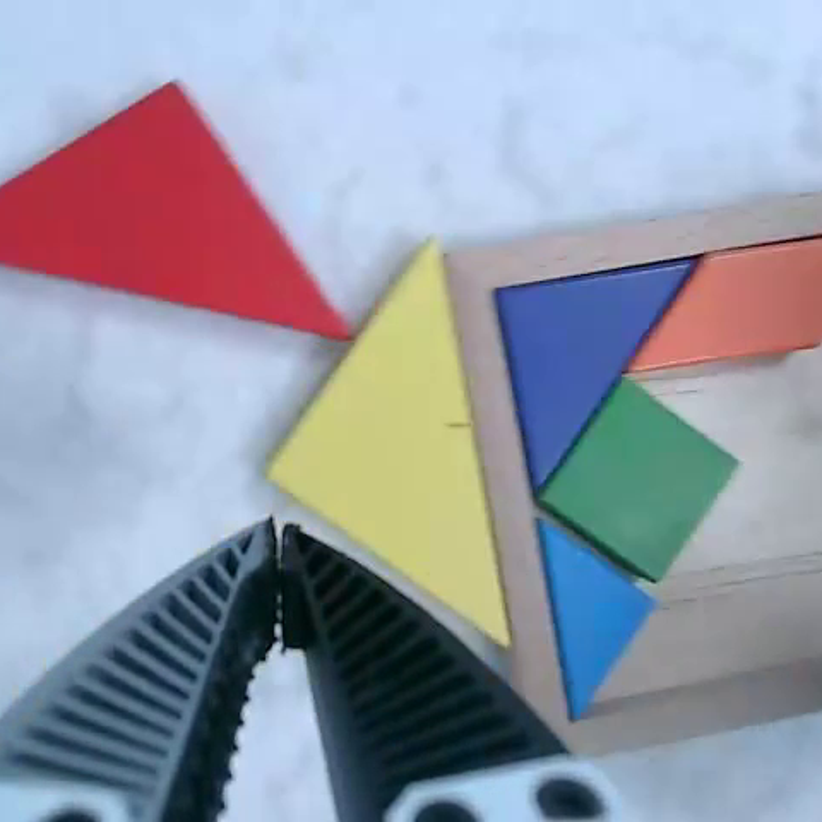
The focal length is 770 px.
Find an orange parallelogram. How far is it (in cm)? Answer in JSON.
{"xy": [766, 298], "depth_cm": 18.3}
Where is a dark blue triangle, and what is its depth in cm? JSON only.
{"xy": [579, 360], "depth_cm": 18.0}
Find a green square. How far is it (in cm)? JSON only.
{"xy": [639, 476], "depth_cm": 18.1}
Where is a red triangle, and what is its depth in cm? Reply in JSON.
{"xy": [132, 214], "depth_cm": 16.8}
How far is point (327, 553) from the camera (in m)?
0.118
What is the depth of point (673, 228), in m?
0.182
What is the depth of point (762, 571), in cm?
19.2
